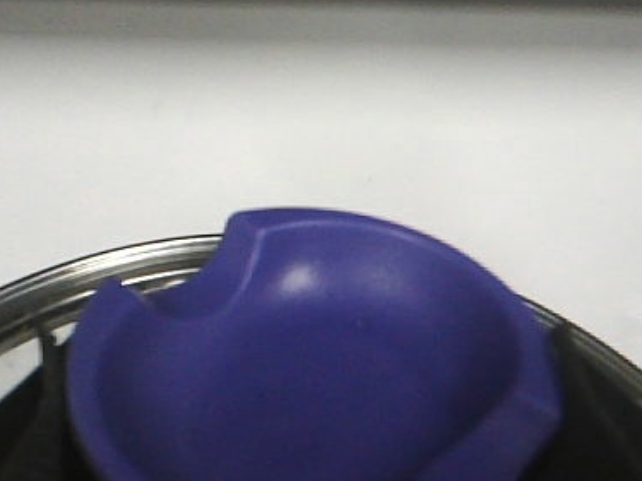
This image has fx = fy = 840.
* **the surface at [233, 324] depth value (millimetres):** 117
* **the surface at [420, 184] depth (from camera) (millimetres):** 419
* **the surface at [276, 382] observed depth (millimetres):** 114
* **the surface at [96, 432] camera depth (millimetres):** 93
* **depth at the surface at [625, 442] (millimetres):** 87
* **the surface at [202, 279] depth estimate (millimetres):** 120
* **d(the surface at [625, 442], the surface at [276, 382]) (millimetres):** 45
